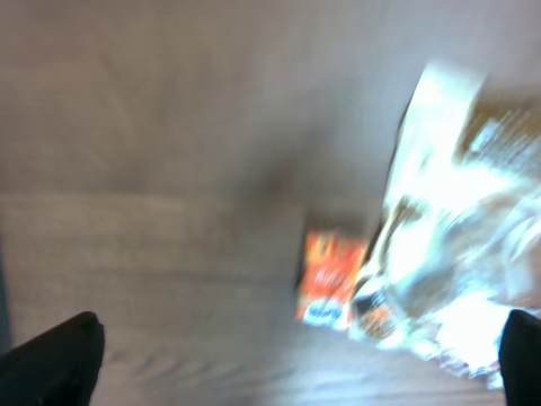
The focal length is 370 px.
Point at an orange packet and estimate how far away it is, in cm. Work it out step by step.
Pixel: (335, 253)
Endpoints: (319, 325), (338, 234)
Span in the image = sqrt((338 - 319)^2 + (325 - 234)^2) = 93 px
Real span ≈ 8.7 cm
Depth = focal length * real span / span in the image = 370 * 8.7 / 93 = 34.6 cm
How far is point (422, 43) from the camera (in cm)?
28.9
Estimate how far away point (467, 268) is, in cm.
31.0
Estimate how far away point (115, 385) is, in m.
0.378
